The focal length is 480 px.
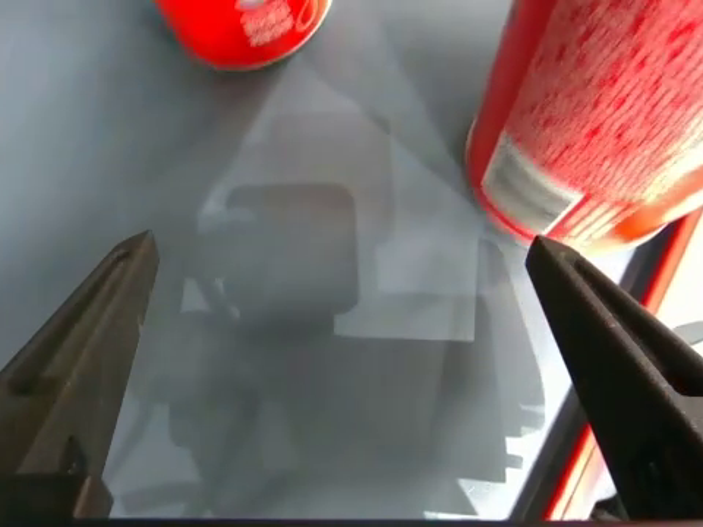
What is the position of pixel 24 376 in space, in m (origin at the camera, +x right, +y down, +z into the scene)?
(-0.054, 0.019, 0.074)

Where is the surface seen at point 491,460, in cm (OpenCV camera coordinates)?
(4.3, 6.1, 15.0)

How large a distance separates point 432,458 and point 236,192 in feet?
0.38

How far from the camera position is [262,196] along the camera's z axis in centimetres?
17.6

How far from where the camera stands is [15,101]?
198mm

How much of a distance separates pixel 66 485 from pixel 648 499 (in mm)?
94

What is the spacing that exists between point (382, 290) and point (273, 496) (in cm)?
7.7

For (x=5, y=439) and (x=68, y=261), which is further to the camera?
(x=68, y=261)

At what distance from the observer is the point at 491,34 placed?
179 mm

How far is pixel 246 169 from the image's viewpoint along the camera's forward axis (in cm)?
17.8

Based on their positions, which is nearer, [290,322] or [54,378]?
[54,378]

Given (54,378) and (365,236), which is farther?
(365,236)

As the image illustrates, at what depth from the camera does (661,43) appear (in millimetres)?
77

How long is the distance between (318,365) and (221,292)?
0.04m

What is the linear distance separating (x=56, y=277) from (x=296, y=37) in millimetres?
132

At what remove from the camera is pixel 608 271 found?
15.8 centimetres

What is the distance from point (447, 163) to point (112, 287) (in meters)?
0.12

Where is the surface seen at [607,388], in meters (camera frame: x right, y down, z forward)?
(0.050, 0.025, 0.098)

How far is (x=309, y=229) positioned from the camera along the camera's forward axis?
0.17 meters

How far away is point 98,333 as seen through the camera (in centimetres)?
8.6

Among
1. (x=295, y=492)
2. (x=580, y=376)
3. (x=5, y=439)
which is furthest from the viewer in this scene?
(x=295, y=492)

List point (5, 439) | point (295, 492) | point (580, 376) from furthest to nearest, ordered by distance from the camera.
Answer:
1. point (295, 492)
2. point (580, 376)
3. point (5, 439)

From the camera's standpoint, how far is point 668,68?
0.08 metres
